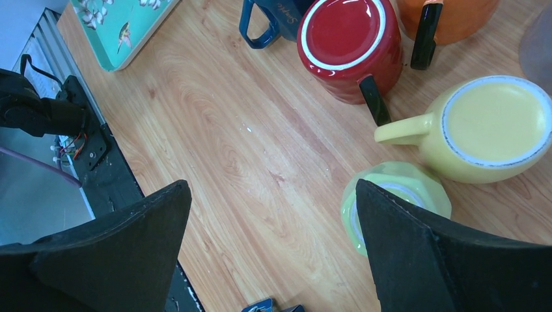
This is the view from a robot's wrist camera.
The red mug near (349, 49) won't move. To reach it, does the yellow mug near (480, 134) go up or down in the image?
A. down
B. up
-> B
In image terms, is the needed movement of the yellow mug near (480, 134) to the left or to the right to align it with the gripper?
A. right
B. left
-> B
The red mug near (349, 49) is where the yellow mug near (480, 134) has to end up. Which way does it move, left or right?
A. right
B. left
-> B
